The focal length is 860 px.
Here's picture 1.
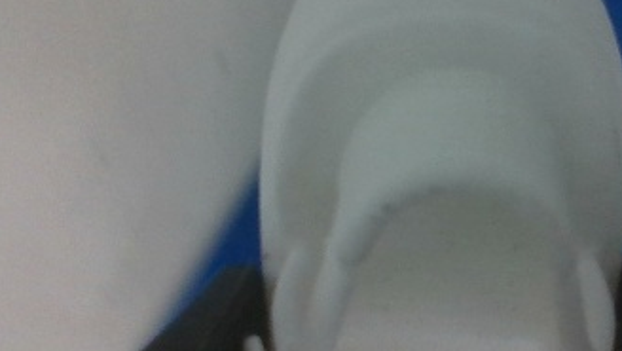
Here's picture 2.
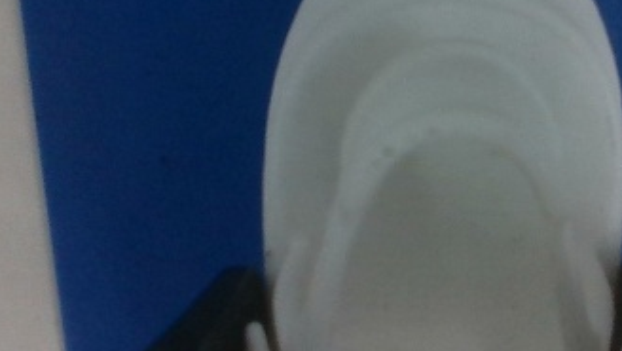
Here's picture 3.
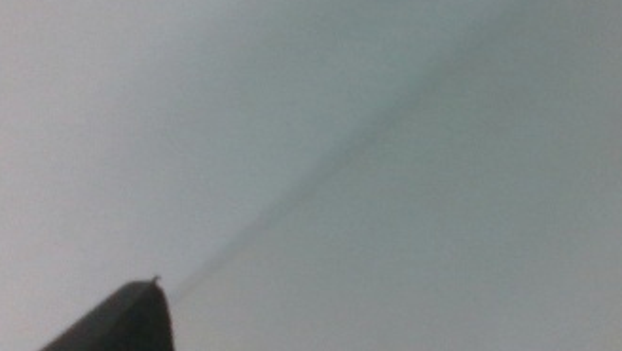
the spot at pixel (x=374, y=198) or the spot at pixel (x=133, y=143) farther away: spot at pixel (x=374, y=198)
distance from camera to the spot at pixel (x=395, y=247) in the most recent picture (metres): 0.618
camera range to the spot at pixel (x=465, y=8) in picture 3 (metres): 0.648
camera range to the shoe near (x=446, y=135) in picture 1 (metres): 0.127
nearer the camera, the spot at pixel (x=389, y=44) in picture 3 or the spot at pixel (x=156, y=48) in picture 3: spot at pixel (x=156, y=48) in picture 3
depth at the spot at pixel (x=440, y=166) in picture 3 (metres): 0.642
